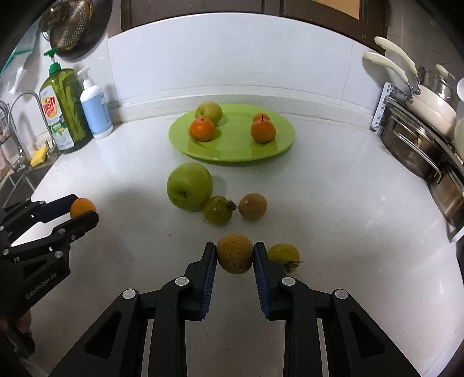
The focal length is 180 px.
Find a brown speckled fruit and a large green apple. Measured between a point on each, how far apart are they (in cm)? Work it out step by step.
Brown speckled fruit: at (253, 204), depth ≈ 17.4 cm
Large green apple: at (189, 186), depth ≈ 16.7 cm
Gap in the image plane ≈ 6.5 cm
Depth gap = 17.4 - 16.7 = 0.7 cm
Straight-line distance = sqrt(gap in the image plane^2 + depth gap^2) = sqrt(6.5^2 + 0.7^2) = 6.5 cm
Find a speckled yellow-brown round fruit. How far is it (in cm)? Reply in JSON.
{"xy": [234, 250], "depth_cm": 11.1}
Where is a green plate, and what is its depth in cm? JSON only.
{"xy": [232, 144], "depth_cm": 27.7}
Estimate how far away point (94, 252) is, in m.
0.153
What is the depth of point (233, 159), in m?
0.226
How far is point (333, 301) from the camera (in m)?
0.060
